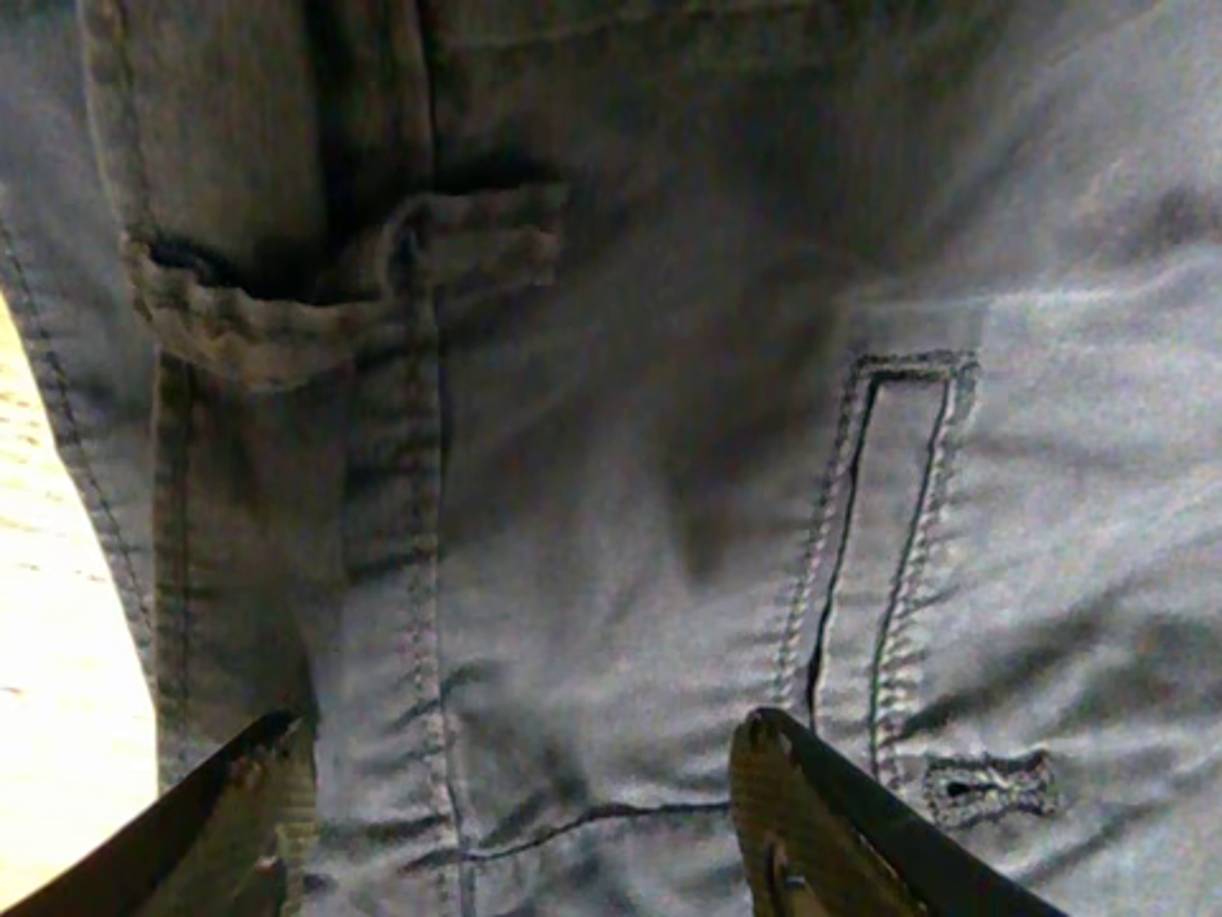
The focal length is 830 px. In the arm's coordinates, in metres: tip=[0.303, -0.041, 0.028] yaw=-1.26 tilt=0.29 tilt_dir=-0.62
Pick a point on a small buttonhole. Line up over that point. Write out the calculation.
Small buttonhole: pixel (989, 780)
Where the gripper would land: (461, 609)
Error right in the image ~ 0.100 m
Error up in the image ~ -0.043 m
Image right, in the arm's axes = (cos(yaw), sin(yaw)) = (cos(-1.26), sin(-1.26)) = (0.306, -0.952)
Image up, in the arm's axes = (-sin(yaw), cos(yaw)) = (0.952, 0.306)
Move = error right * image right + error up * image up = 0.100 * (0.306, -0.952) + (-0.043) * (0.952, 0.306) = (-0.010, -0.108) m
Goal = tip + move = (0.303, -0.041) + (-0.010, -0.108) = (0.293, -0.149) m
Length of the move = sqrt((-0.010)**2 + (-0.108)**2) = 0.108 m
Already lined up (within 0.02 m)? 0.108 >= 0.02, so no
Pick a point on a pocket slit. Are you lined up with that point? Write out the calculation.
Pocket slit: pixel (889, 551)
Where the gripper would land: (461, 609)
Error right in the image ~ 0.072 m
Error up in the image ~ 0.006 m
Image right, in the arm's axes = (cos(yaw), sin(yaw)) = (cos(-1.26), sin(-1.26)) = (0.306, -0.952)
Image up, in the arm's axes = (-sin(yaw), cos(yaw)) = (0.952, 0.306)
Move = error right * image right + error up * image up = 0.072 * (0.306, -0.952) + 0.006 * (0.952, 0.306) = (0.028, -0.067) m
Goal = tip + move = (0.303, -0.041) + (0.028, -0.067) = (0.331, -0.108) m
Length of the move = sqrt(0.028**2 + (-0.067)**2) = 0.073 m
Lined up (within 0.02 m)? 0.073 >= 0.02, so no
